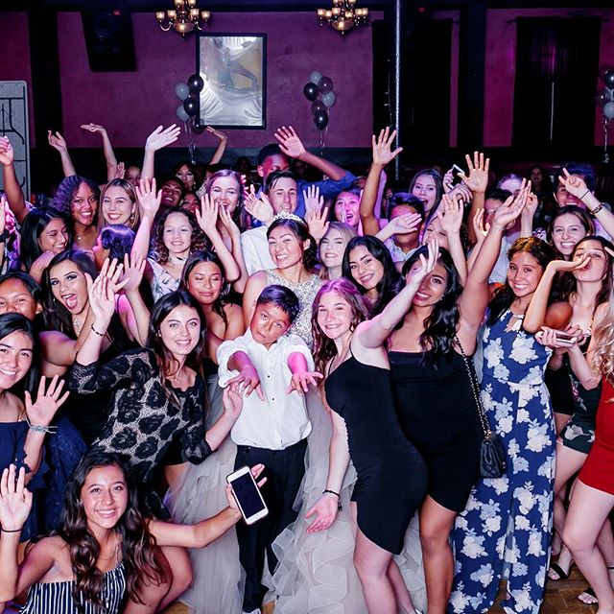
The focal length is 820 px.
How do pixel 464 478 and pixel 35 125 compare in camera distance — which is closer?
pixel 464 478

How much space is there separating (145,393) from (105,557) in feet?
1.99

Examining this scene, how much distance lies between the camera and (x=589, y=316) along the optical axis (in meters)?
3.55

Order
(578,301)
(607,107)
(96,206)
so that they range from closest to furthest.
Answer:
(578,301), (96,206), (607,107)

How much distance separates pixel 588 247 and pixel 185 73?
10393 millimetres

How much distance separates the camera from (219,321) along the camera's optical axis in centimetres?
378

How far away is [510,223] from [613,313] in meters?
0.57

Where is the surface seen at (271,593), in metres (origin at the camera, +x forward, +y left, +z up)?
(3.54, 0.15, -1.23)

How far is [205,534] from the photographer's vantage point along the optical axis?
3033mm

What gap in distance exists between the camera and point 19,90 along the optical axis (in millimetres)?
5973

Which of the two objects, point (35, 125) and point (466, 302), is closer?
point (466, 302)

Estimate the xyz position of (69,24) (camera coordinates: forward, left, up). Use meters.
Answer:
(12.53, 3.62, 4.31)

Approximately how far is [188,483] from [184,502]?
0.27 ft

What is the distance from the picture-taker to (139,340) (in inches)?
145

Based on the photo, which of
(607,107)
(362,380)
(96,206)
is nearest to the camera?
(362,380)

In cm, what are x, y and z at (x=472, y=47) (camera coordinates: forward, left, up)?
(1092, -220, 345)

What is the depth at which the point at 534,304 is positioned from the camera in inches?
131

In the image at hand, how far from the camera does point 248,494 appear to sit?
114 inches

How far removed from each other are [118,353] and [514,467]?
1.77 m

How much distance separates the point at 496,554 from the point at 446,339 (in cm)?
99

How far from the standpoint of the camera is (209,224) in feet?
13.4

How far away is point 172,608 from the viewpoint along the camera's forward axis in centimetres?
350

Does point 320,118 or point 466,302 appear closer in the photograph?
point 466,302
